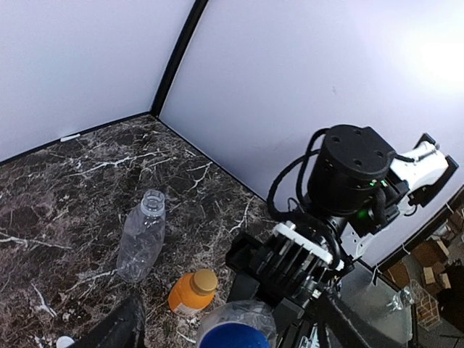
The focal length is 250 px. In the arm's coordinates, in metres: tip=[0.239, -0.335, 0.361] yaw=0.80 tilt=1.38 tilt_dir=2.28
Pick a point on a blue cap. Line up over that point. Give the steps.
Blue cap: at (230, 335)
Going straight down, the gripper lands at: (223, 313)
Error right in the image ≈ 0.003 m
Error up in the image ≈ -0.011 m
Image right, in the arm's axes = (cos(yaw), sin(yaw)) = (cos(0.80), sin(0.80)) = (0.697, 0.717)
Image up, in the arm's axes = (-sin(yaw), cos(yaw)) = (-0.717, 0.697)
Move = error right * image right + error up * image up = 0.003 * (0.697, 0.717) + (-0.011) * (-0.717, 0.697) = (0.010, -0.006) m
Goal = tip + move = (0.239, -0.335) + (0.010, -0.006) = (0.249, -0.341) m
Length of the move = sqrt(0.010^2 + (-0.006)^2) = 0.012 m
Lined up already (within 0.02 m)? 0.012 < 0.02, so yes
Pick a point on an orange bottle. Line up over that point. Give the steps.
Orange bottle: at (192, 293)
Going straight down, the gripper lands at: (223, 313)
Error right in the image ≈ 0.058 m (measured in the arm's xy plane; from this camera angle, the point appears left of the landing spot)
Error up in the image ≈ 0.129 m
Image right, in the arm's axes = (cos(yaw), sin(yaw)) = (cos(0.80), sin(0.80)) = (0.697, 0.717)
Image up, in the arm's axes = (-sin(yaw), cos(yaw)) = (-0.717, 0.697)
Move = error right * image right + error up * image up = 0.058 * (0.697, 0.717) + 0.129 * (-0.717, 0.697) = (-0.052, 0.131) m
Goal = tip + move = (0.239, -0.335) + (-0.052, 0.131) = (0.187, -0.204) m
Length of the move = sqrt((-0.052)^2 + 0.131^2) = 0.141 m
Lined up already (within 0.02 m)? 0.141 >= 0.02, so no
